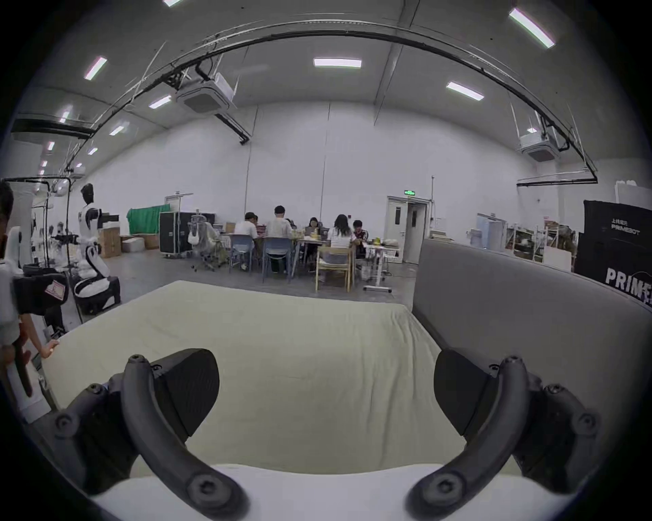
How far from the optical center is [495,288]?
1.609 feet

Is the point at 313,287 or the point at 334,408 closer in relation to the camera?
the point at 334,408

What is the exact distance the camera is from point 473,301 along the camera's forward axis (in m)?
0.613

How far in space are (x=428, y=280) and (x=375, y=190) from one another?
17.248ft

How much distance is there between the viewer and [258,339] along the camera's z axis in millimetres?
815

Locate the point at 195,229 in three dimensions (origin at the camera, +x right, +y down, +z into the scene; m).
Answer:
(-2.579, -0.623, 3.227)

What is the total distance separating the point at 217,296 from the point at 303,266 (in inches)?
132.54

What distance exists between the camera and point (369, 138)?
5.343 m

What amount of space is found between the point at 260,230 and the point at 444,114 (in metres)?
7.054

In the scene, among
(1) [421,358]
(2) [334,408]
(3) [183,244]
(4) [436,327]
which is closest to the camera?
(2) [334,408]

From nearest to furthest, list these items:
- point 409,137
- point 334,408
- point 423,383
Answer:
point 334,408 → point 423,383 → point 409,137

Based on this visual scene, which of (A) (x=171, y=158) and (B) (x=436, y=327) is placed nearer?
(B) (x=436, y=327)

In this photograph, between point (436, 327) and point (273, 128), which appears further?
point (273, 128)

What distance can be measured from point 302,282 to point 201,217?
2.403 meters

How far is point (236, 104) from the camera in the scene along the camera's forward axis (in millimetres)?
4976

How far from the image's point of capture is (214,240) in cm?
364.6

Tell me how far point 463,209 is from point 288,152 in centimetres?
631.5

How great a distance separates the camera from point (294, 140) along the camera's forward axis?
5.461 meters

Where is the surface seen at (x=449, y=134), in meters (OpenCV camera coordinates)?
(4.437, -4.580, 5.061)

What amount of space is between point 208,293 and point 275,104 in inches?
275.74

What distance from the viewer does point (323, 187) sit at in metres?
5.728

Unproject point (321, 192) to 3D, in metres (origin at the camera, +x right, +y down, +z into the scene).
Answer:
(-0.132, -2.126, 5.761)

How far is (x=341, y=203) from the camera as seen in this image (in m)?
5.798
